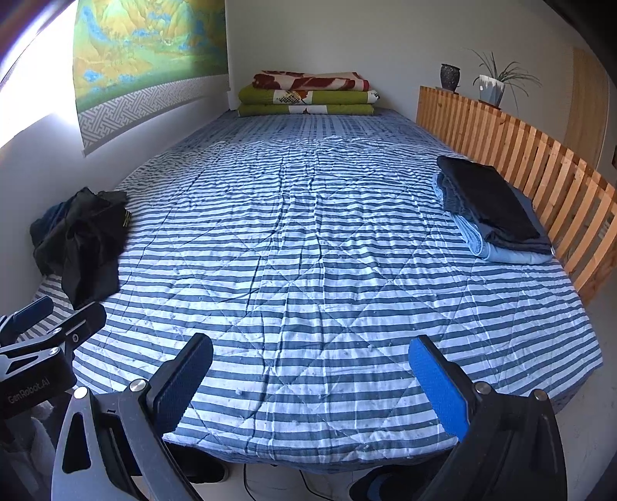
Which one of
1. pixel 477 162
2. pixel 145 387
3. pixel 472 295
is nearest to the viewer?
pixel 145 387

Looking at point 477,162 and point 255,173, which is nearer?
point 255,173

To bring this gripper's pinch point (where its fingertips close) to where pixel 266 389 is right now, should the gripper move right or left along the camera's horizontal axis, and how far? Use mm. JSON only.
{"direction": "left", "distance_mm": 47}

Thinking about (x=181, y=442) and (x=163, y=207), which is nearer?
(x=181, y=442)

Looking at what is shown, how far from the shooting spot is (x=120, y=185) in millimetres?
654

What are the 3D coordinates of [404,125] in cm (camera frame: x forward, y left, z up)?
(111.5, -54.8, 82.1)

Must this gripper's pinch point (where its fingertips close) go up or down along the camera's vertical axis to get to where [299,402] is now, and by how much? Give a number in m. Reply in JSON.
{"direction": "down", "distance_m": 0.105}

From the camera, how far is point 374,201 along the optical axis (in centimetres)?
48.1

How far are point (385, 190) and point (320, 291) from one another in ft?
1.065

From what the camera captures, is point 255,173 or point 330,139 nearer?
point 255,173

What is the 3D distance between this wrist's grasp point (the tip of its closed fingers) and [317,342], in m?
0.152

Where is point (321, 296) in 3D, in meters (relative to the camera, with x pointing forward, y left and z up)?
(0.321, -0.017, -0.039)

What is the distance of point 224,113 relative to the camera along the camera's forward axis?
4.879 ft

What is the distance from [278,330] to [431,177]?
595mm

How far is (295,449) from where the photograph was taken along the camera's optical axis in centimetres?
18.2

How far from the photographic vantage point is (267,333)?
283mm

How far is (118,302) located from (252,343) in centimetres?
26.6

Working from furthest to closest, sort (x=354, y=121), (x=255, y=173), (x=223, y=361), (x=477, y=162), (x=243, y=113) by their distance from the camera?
(x=243, y=113), (x=354, y=121), (x=477, y=162), (x=255, y=173), (x=223, y=361)

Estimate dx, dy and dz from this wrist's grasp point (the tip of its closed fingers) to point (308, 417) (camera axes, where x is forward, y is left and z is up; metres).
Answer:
(0.082, 0.001, -0.117)

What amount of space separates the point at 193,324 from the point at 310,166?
504mm

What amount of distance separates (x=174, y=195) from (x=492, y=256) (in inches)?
29.57

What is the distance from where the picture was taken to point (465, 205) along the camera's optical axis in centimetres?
38.1

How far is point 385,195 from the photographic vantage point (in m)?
0.498

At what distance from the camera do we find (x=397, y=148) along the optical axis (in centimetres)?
74.5

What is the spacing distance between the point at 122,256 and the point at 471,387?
1.858 feet

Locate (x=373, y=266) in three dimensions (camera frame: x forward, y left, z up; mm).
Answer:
(353, -98, 3)

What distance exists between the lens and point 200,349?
0.096 m
